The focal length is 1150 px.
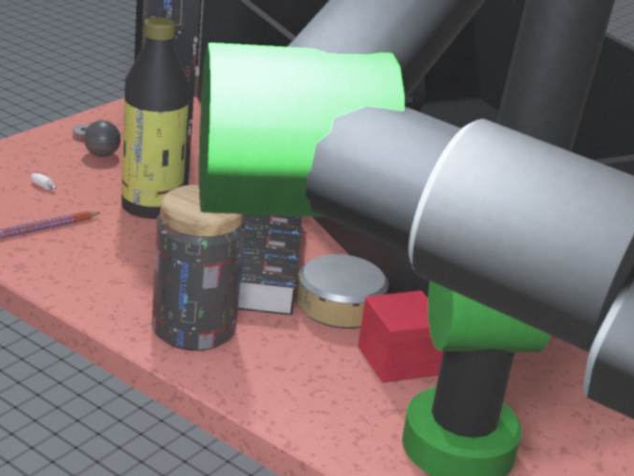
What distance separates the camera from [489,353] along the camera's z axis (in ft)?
2.79

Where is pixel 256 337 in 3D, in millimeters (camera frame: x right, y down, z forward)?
(-55, 90, 1036)

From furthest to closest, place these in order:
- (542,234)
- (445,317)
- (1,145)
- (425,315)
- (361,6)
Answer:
1. (1,145)
2. (425,315)
3. (445,317)
4. (361,6)
5. (542,234)

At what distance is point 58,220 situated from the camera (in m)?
1.17

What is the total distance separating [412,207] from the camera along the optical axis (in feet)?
1.41

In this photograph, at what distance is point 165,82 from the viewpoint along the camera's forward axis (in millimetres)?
1142

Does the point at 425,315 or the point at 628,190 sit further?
the point at 425,315

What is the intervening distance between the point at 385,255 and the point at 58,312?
31.7 centimetres

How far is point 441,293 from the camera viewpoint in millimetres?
852

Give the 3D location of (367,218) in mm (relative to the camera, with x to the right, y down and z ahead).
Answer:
(19, -7, 443)

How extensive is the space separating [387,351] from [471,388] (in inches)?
5.03

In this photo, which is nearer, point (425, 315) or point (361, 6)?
point (361, 6)

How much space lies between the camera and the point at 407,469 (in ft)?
2.95

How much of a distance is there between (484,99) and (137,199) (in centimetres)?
60.4

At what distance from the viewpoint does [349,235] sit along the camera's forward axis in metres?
1.18

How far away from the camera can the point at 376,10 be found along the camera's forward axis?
47.9 cm

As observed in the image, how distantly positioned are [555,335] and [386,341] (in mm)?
558

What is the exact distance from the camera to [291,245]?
1.13 meters

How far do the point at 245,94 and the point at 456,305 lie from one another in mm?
414

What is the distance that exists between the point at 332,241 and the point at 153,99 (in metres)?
0.24

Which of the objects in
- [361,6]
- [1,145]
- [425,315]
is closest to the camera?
[361,6]

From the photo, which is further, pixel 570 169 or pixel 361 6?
pixel 361 6

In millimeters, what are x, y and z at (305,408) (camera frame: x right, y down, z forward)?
(-10, 142, 953)
